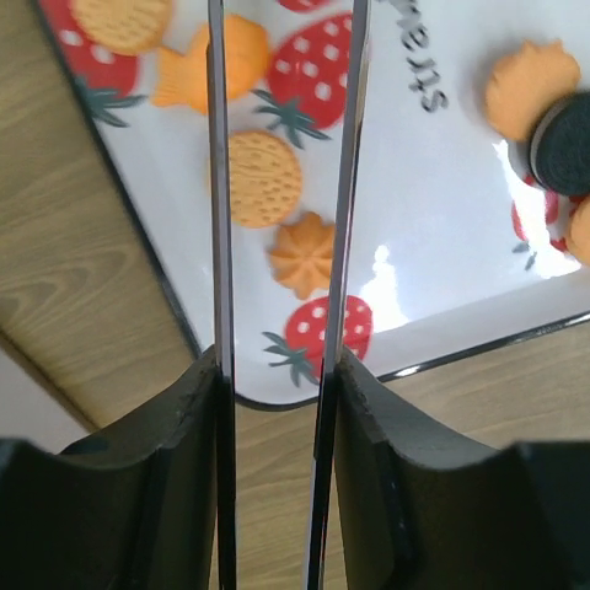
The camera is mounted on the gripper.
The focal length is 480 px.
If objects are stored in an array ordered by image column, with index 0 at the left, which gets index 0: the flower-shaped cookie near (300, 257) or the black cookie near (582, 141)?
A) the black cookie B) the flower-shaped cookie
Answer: B
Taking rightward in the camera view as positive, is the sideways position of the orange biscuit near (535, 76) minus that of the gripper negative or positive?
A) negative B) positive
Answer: B
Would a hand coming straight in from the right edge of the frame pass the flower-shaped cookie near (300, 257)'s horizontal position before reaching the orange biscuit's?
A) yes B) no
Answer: B
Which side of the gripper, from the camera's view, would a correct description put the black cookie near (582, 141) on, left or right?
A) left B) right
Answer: B
